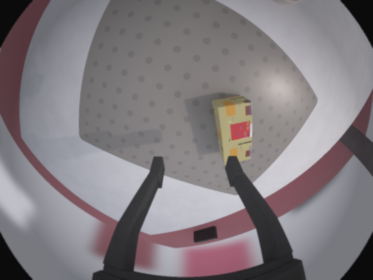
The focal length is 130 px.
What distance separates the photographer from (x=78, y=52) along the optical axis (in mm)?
116

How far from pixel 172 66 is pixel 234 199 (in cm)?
33.1

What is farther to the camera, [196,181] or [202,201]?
[202,201]

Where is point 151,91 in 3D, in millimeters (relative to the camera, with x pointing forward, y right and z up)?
(161, -47, 65)

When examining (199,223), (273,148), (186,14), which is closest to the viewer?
(186,14)

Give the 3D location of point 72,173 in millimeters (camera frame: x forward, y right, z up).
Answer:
(266, -338, -97)

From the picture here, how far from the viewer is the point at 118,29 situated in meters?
0.11

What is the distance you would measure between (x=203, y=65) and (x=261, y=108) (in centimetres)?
10.9

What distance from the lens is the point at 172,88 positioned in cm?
16.0

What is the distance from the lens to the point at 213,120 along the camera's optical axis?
18.5cm

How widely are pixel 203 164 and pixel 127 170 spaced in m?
0.15

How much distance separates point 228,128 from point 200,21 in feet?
0.47

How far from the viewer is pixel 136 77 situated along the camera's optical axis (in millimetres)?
149

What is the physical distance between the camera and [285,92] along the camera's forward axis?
0.505ft

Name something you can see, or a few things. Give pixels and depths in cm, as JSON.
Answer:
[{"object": "box", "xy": [234, 126], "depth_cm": 15.2}]

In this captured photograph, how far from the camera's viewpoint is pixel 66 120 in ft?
0.58

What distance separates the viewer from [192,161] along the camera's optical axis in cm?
22.7

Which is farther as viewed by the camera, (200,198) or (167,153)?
(200,198)
